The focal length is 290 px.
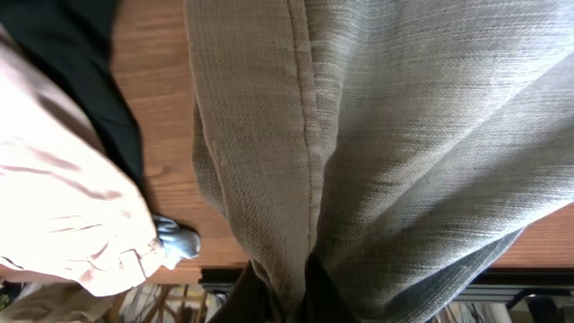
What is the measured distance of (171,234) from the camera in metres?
0.295

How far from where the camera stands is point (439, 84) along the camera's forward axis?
0.145 meters

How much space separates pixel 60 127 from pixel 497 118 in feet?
0.823

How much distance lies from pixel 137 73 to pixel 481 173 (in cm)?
21.1

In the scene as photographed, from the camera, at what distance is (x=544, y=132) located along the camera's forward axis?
0.532 feet

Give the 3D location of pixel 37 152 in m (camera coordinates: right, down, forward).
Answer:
(-0.158, -0.007, 0.181)

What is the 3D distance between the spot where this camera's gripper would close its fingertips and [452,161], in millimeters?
126

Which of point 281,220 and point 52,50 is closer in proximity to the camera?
point 281,220

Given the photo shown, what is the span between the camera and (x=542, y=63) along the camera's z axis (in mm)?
141

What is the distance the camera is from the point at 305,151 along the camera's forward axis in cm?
8.9

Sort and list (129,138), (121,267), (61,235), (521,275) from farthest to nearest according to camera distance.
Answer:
1. (521,275)
2. (121,267)
3. (61,235)
4. (129,138)

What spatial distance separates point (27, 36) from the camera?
0.138m

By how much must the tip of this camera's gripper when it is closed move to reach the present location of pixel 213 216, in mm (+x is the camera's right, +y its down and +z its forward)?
(-73, 20, 196)

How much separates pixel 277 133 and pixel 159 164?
180 millimetres

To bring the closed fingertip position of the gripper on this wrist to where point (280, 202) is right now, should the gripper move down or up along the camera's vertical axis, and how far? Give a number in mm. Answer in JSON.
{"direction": "up", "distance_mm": 21}

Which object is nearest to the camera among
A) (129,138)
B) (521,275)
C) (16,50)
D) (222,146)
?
(222,146)

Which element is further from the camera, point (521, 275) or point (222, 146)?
point (521, 275)

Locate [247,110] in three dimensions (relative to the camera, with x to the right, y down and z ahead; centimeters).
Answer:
(-1.2, -1.5, 8.3)

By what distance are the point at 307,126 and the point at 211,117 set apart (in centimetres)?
2.8

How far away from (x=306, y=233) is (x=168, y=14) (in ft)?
0.425

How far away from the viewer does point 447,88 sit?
0.145 m

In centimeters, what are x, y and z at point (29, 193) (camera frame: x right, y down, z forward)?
(-18.3, 2.2, 20.4)

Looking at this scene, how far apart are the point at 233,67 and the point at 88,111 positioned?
14.7 cm

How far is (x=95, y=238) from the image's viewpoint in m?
0.251

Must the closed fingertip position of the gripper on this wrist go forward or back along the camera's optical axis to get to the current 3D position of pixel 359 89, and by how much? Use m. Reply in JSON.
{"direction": "forward", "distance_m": 0.061}

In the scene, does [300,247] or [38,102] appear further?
[38,102]

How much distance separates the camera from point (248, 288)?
0.067 m
